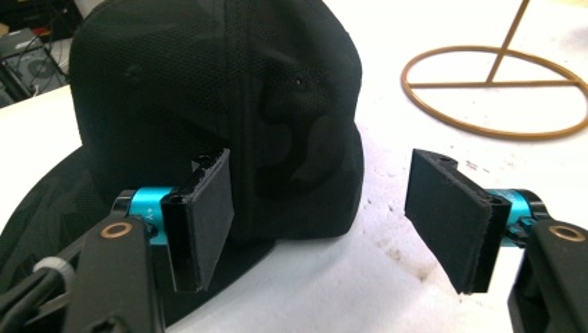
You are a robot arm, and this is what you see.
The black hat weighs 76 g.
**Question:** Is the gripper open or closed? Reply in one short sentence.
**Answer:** The gripper is open.

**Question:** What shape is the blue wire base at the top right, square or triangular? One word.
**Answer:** Round

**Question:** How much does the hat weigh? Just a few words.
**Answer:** It weighs 76 g.

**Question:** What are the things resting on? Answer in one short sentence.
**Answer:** They are on a white tabletop with a few marks on it.

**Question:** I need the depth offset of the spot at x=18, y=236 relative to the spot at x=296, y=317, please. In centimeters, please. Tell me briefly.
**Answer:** 3.4 cm farther.

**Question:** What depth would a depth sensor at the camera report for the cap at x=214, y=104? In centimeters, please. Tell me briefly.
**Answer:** Somewhere near 12.6 cm.

